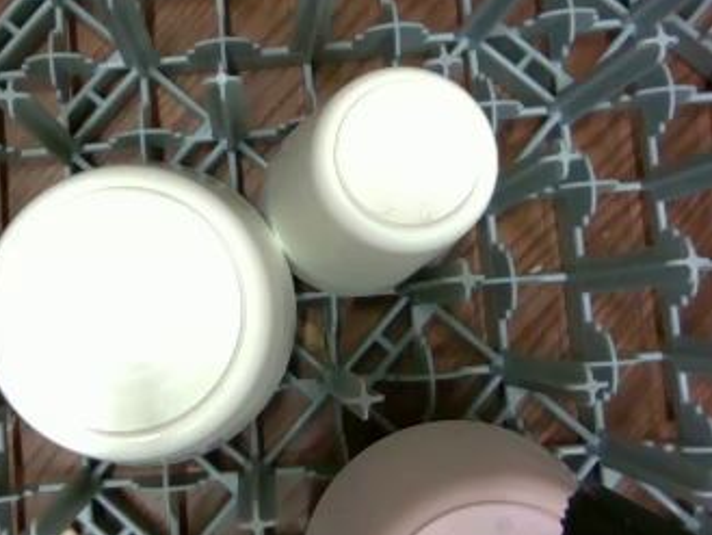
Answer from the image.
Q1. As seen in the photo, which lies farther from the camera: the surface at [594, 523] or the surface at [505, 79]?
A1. the surface at [505, 79]

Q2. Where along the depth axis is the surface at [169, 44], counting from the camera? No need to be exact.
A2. around 32cm

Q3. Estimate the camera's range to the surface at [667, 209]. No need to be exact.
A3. around 35cm

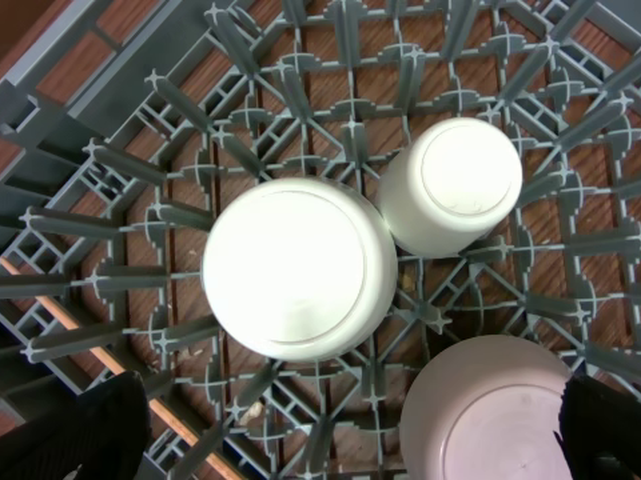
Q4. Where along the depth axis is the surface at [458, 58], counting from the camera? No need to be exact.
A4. around 32cm

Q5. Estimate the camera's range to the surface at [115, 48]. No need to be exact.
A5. around 30cm

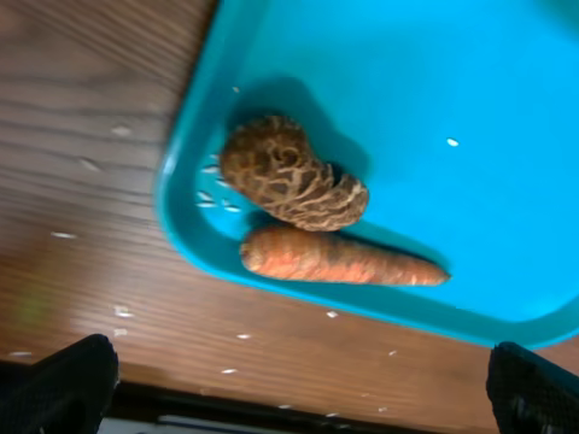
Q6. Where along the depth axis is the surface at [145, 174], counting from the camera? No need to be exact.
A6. around 17cm

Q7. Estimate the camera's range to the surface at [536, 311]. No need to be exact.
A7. around 27cm

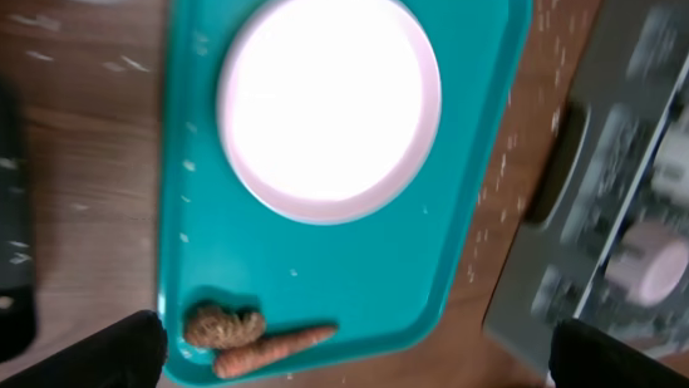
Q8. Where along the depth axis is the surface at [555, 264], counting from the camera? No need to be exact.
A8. around 46cm

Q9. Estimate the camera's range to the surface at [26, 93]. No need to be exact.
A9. around 25cm

